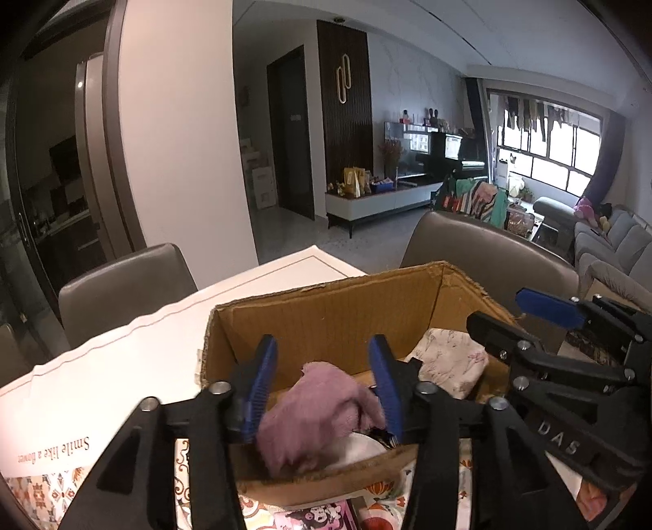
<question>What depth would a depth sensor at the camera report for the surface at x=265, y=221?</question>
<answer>It's roughly 299.1 cm from the lens.</answer>
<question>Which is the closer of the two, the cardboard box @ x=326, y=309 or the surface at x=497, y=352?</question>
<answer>That's the surface at x=497, y=352.</answer>
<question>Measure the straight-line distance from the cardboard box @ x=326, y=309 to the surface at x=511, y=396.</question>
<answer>Approximately 17.3 cm.</answer>
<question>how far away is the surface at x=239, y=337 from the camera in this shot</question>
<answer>The depth is 21.6 cm.</answer>
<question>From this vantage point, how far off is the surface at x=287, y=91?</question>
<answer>Roughly 237.2 cm.</answer>
